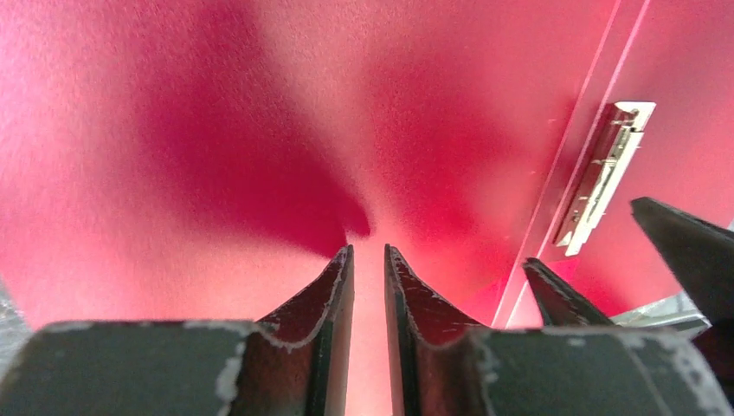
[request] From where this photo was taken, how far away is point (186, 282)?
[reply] I'd say 17.2cm.
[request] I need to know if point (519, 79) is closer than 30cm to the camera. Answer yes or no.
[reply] Yes.
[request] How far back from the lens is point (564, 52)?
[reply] Its depth is about 17.9cm.
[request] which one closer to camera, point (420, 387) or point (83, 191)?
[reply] The closer one is point (420, 387).
